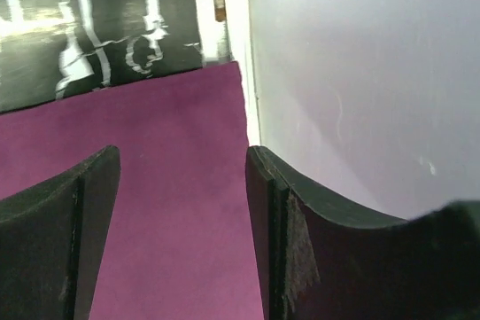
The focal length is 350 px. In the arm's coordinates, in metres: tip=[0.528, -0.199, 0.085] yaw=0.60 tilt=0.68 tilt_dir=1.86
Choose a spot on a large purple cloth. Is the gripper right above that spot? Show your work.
Large purple cloth: pixel (179, 261)
Going straight down, the gripper lands at: (159, 117)
Error right in the image ≈ 0.013 m
Error up in the image ≈ -0.106 m
Image right, in the arm's axes = (cos(yaw), sin(yaw)) = (cos(0.60), sin(0.60)) = (0.825, 0.565)
Image up, in the arm's axes = (-sin(yaw), cos(yaw)) = (-0.565, 0.825)
Move = error right × image right + error up × image up = 0.013 × (0.825, 0.565) + (-0.106) × (-0.565, 0.825) = (0.071, -0.080) m
New position = tip + move = (0.528, -0.199) + (0.071, -0.080) = (0.599, -0.279) m
Length of the move = √(0.071² + (-0.080)²) = 0.107 m
Lined up (within 0.02 m)? 0.107 ≥ 0.02, so no
